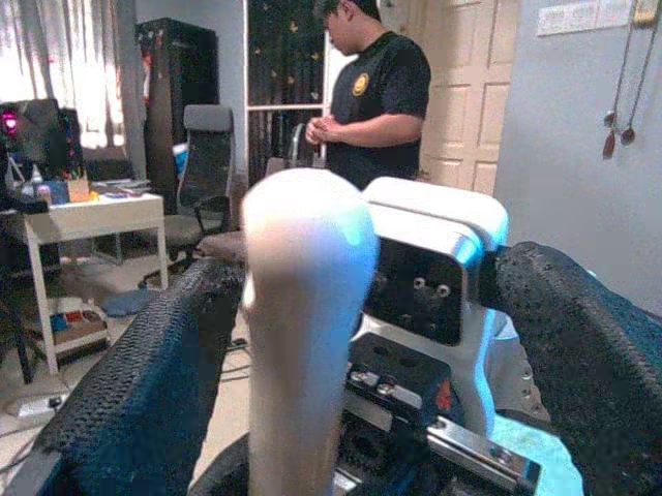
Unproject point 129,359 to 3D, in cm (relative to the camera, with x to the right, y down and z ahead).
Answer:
(-3.7, 2.0, 7.5)

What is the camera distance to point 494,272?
130mm

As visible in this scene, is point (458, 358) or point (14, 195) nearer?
point (458, 358)

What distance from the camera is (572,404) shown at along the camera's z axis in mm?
72

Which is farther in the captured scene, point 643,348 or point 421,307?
point 421,307

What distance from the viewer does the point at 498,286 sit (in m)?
0.129

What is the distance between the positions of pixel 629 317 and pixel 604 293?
1.0cm

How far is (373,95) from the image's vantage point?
114.4 cm

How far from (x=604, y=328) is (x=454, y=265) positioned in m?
0.062

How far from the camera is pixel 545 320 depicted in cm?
9.0

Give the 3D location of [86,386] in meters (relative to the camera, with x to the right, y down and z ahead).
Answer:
(-0.042, 0.024, 0.071)

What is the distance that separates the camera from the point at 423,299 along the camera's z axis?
0.145 meters

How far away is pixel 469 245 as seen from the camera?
0.425 ft

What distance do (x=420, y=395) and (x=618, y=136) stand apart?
1261mm

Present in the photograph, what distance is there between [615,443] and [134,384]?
0.272ft

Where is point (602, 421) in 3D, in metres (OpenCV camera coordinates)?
(0.043, 0.028, 0.068)

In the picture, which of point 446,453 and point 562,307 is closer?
point 562,307

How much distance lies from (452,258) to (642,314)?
0.056 m

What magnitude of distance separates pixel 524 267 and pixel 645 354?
4.6cm

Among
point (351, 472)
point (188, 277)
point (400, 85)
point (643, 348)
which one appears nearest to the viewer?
point (643, 348)

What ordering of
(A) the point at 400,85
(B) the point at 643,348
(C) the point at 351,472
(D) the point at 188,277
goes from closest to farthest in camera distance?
1. (B) the point at 643,348
2. (D) the point at 188,277
3. (C) the point at 351,472
4. (A) the point at 400,85

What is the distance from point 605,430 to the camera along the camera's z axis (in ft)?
0.225

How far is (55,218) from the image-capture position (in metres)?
1.222
